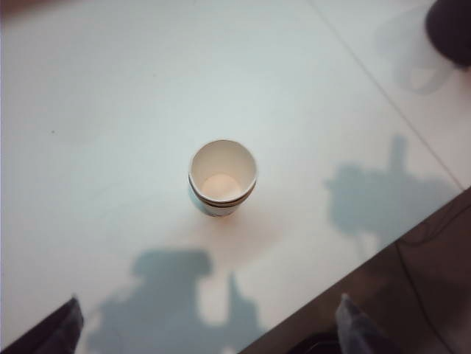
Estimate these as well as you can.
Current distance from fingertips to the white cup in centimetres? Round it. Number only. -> 33
